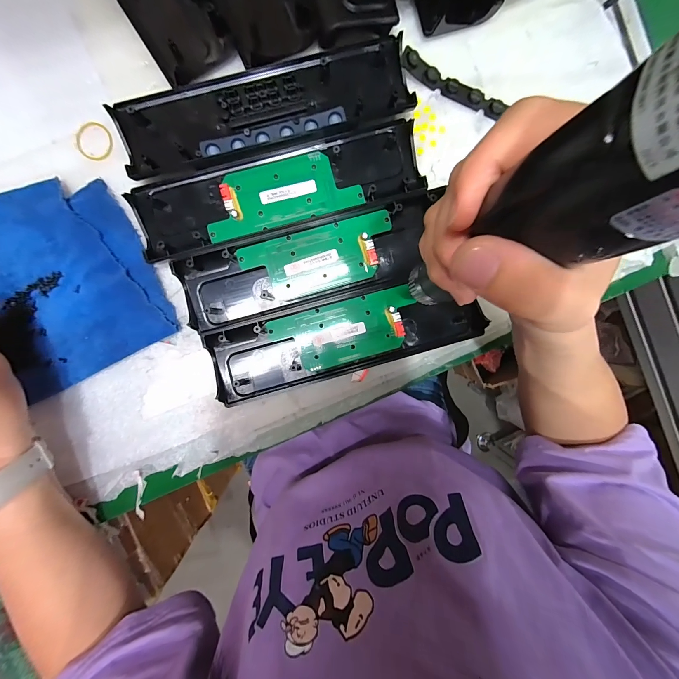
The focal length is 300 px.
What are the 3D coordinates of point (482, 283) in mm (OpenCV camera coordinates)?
(49, -19, 103)

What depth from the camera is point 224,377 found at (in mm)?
270

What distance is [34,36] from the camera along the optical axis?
250 millimetres

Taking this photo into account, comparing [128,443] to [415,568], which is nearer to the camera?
[415,568]

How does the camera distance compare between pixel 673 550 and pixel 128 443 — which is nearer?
pixel 673 550

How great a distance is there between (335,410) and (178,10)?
1.215ft

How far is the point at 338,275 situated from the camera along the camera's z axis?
272mm

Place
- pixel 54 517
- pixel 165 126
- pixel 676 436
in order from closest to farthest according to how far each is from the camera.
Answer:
pixel 54 517, pixel 165 126, pixel 676 436

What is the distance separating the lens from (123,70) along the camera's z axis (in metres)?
0.26

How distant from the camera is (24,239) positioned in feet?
0.84

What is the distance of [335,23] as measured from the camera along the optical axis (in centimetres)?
24.8

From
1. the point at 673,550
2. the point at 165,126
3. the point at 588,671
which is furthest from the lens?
the point at 165,126

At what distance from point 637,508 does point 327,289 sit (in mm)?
281

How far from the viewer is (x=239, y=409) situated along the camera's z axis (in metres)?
0.29

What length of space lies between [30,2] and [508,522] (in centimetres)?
54.8

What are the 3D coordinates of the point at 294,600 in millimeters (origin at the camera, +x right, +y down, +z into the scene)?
(-32, 184, 215)

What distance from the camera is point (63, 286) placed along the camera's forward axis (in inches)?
10.38

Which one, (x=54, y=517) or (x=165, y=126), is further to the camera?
(x=165, y=126)

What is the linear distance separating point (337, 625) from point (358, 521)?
0.07m

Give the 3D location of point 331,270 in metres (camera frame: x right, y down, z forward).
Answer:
(-0.007, -0.062, 0.271)

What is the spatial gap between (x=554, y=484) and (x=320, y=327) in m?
0.23

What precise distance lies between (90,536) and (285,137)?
0.38m

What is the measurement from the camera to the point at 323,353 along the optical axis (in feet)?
0.90
